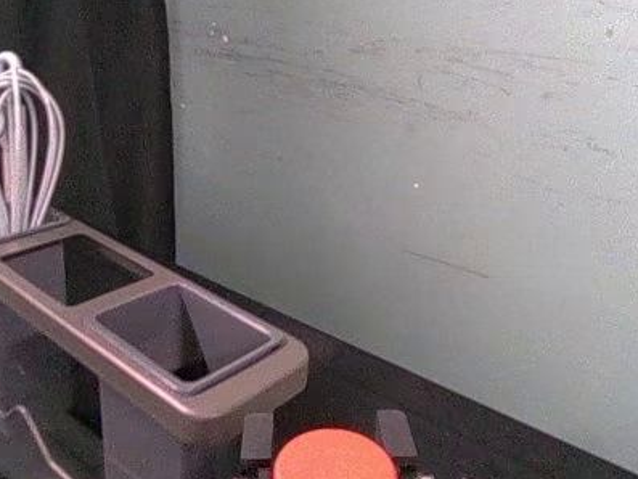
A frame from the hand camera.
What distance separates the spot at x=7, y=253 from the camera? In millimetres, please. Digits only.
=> 292
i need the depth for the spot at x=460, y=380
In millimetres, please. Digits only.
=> 862
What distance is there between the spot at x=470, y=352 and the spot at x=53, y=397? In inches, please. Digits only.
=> 23.3
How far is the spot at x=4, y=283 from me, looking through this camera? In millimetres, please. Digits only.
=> 267
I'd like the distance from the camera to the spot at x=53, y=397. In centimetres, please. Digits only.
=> 36.5
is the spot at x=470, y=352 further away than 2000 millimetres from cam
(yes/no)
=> no
